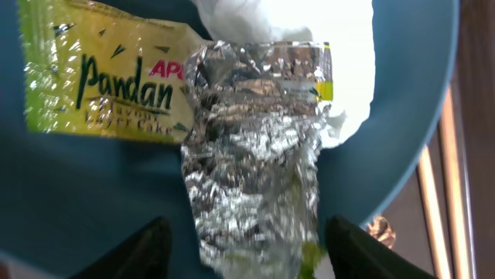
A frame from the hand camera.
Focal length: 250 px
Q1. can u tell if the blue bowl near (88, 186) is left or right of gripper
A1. left

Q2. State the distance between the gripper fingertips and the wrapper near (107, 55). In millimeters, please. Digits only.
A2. 96

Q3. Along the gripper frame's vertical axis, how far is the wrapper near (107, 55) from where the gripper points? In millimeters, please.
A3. up: 57

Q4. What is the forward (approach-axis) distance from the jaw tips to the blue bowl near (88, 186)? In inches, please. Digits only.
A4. 0.6

